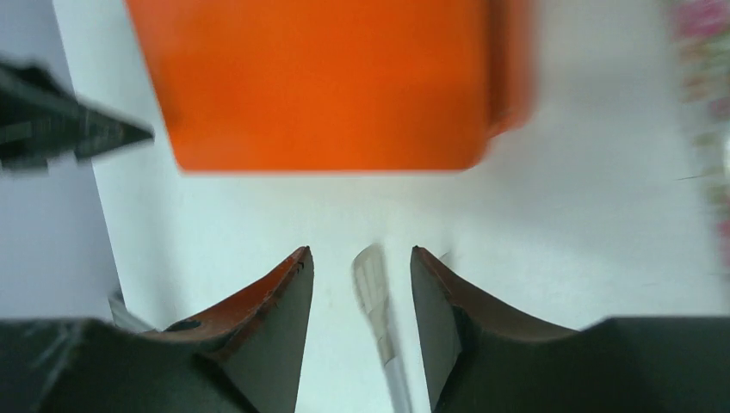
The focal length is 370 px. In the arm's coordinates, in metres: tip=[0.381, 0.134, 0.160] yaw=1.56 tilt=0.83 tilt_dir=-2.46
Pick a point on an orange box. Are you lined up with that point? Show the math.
Orange box: pixel (312, 85)
Going straight down, the gripper lands at: (480, 188)
Offset right in the picture ≈ -0.088 m
Offset up in the picture ≈ 0.069 m
Picture right, in the arm's axes = (cos(yaw), sin(yaw)) = (cos(1.56), sin(1.56)) = (0.011, 1.000)
Picture up, in the arm's axes = (-sin(yaw), cos(yaw)) = (-1.000, 0.011)
Move = offset right × picture right + offset up × picture up = -0.088 × (0.011, 1.000) + 0.069 × (-1.000, 0.011) = (-0.070, -0.087) m
Target = tip + move = (0.381, 0.134) + (-0.070, -0.087) = (0.311, 0.047) m
Length of the move = √((-0.070)² + (-0.087)²) = 0.112 m
Lined up (within 0.02 m)? 0.112 ≥ 0.02, so no
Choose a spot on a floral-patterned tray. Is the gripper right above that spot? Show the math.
Floral-patterned tray: pixel (706, 64)
Going straight down, the gripper lands at: (480, 188)
Offset right in the picture ≈ 0.106 m
Offset up in the picture ≈ 0.076 m
Picture right, in the arm's axes = (cos(yaw), sin(yaw)) = (cos(1.56), sin(1.56)) = (0.011, 1.000)
Picture up, in the arm's axes = (-sin(yaw), cos(yaw)) = (-1.000, 0.011)
Move = offset right × picture right + offset up × picture up = 0.106 × (0.011, 1.000) + 0.076 × (-1.000, 0.011) = (-0.075, 0.107) m
Target = tip + move = (0.381, 0.134) + (-0.075, 0.107) = (0.306, 0.241) m
Length of the move = √((-0.075)² + 0.107²) = 0.131 m
Lined up (within 0.02 m)? 0.131 ≥ 0.02, so no
